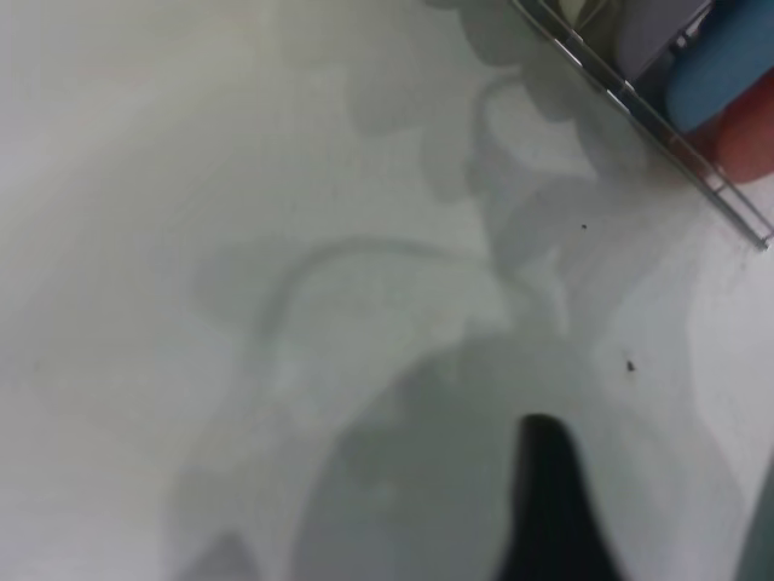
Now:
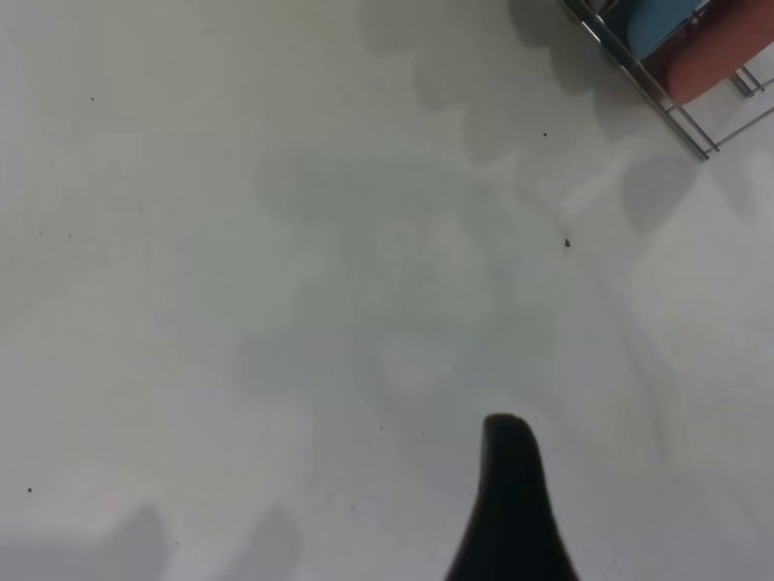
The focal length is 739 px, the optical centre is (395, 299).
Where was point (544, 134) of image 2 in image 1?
[583, 227]
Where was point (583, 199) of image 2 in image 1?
[640, 306]
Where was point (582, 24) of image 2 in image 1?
[607, 93]
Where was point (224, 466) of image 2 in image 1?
out of view
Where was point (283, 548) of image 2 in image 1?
out of view
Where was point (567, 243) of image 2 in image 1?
[631, 367]
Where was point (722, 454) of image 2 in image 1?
out of view
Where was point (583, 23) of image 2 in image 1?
[608, 91]
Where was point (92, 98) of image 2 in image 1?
out of view
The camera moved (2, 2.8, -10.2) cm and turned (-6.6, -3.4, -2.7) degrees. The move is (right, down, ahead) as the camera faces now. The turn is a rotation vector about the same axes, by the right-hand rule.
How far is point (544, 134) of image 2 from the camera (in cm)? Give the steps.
Same point in image 1: (583, 227)
Lens distortion: small
Corrected for the turn = (583, 227) rotated by (6.6, 3.4, 2.7) degrees = (640, 148)
Shift in x = 640 − 544 = 96 px
Pixels from centre = 640 − 395 = 245 px
Depth = (focal length × move right − pixels from centre × move ahead) / shift = (739 × 2 − 245 × (-10.2)) / 96 = (1478 − (-2499)) / 96 = 3977 / 96 = 41.4 cm
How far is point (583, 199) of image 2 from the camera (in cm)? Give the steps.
Same point in image 1: (640, 306)
Lens distortion: small
Corrected for the turn = (640, 306) rotated by (6.6, 3.4, 2.7) degrees = (692, 233)
Shift in x = 692 − 583 = 109 px
Pixels from centre = 692 − 395 = 297 px
Depth = (focal length × move right − pixels from centre × move ahead) / shift = (739 × 2 − 297 × (-10.2)) / 109 = (1478 − (-3029.4)) / 109 = 4507.4 / 109 = 41.4 cm
